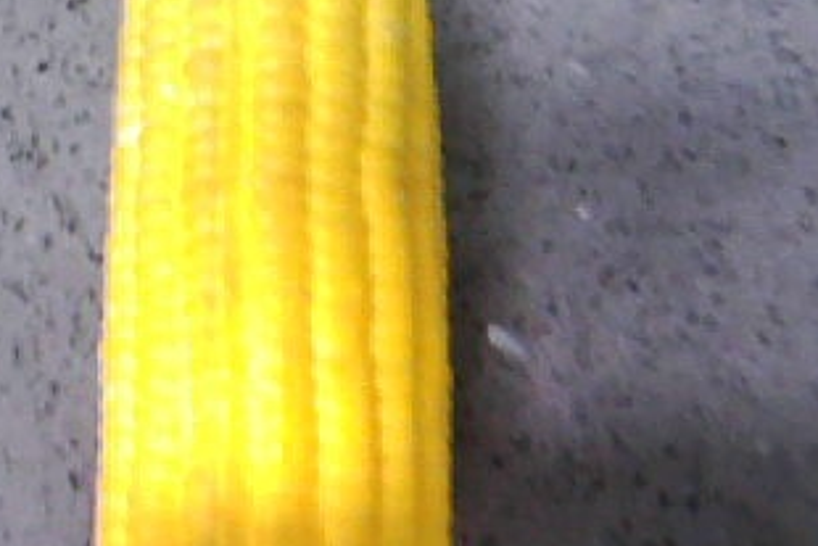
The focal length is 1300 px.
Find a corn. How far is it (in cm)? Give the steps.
Location: (275, 336)
Edge pixels: (109, 266), (444, 266)
Span in the image = 444 − 109 = 335 px
Physical span ≈ 4.8 cm
Depth = focal length × physical span / span in the image = 1300 × 4.8 / 335 = 18.6 cm
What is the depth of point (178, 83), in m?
0.184
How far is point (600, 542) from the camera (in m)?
0.215
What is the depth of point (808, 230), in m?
0.222
